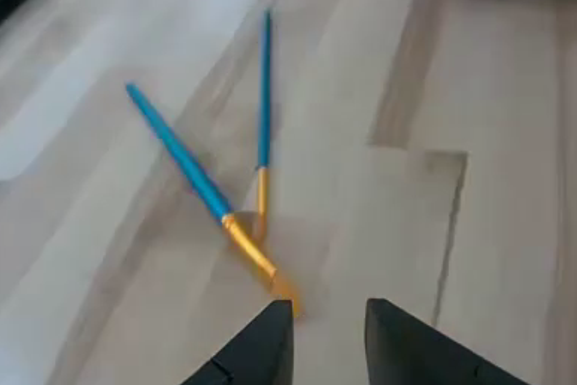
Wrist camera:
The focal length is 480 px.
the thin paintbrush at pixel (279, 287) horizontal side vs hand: left
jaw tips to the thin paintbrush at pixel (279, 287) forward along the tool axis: 7 cm
